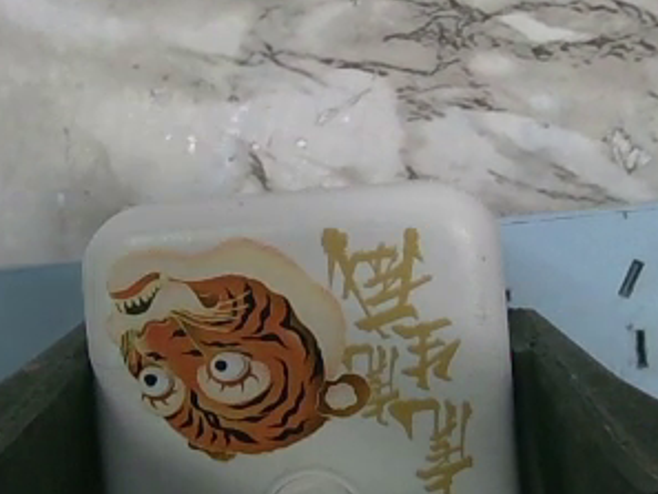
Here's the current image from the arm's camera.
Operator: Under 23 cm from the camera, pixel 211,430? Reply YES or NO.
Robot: YES
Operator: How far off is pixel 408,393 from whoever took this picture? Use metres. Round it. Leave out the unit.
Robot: 0.11
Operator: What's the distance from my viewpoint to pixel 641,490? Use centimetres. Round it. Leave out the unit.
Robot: 8
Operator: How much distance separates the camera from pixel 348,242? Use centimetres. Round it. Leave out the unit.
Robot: 11
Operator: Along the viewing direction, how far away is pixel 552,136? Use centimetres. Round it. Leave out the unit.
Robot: 21
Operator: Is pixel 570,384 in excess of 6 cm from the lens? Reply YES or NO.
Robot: YES
